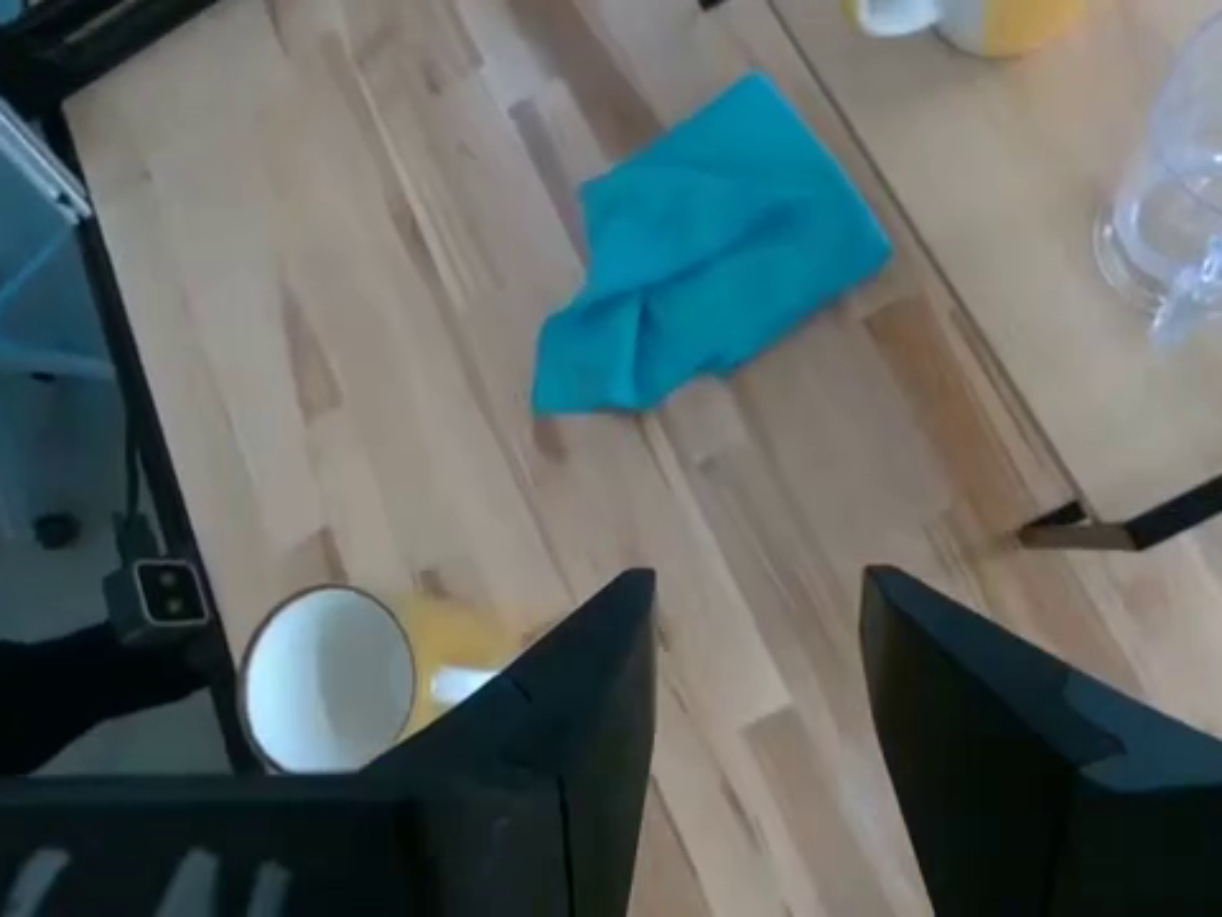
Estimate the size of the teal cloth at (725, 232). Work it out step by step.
Actual span ~ 21.5 cm
Edges: (537, 359), (833, 160)
Span in the image = sqrt((833 - 537)**2 + (359 - 160)**2) = 357 px
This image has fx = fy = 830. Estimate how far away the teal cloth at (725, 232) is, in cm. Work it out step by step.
Depth = focal length * actual span / span in the image = 830 * 21.5 / 357 = 50.0 cm
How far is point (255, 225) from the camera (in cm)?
59.1
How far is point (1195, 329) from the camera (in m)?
0.302
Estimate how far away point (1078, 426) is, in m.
0.306
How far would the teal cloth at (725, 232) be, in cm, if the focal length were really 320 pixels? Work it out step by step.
Depth = focal length * actual span / span in the image = 320 * 21.5 / 357 = 19.3 cm
